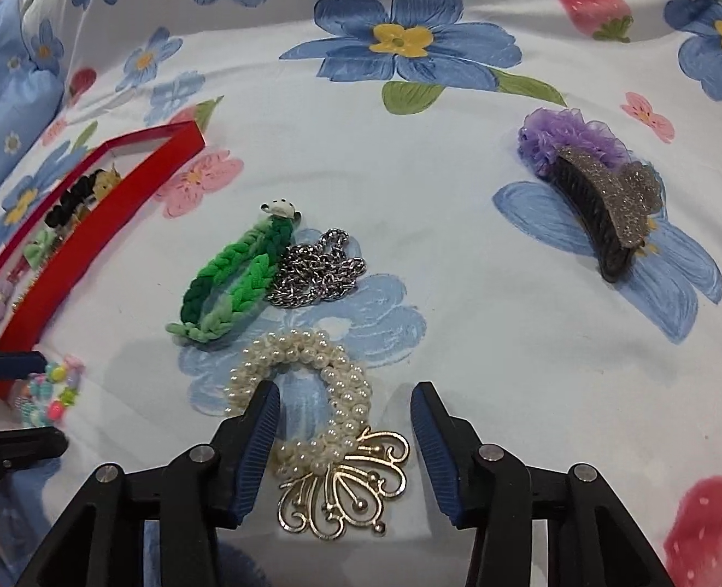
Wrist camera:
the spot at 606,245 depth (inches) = 5.4
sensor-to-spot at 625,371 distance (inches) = 4.4
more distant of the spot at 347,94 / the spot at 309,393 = spot at 347,94
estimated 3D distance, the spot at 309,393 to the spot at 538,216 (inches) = 6.0
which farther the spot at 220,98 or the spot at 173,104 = spot at 173,104
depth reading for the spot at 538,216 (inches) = 6.6
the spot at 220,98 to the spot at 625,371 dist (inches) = 15.9
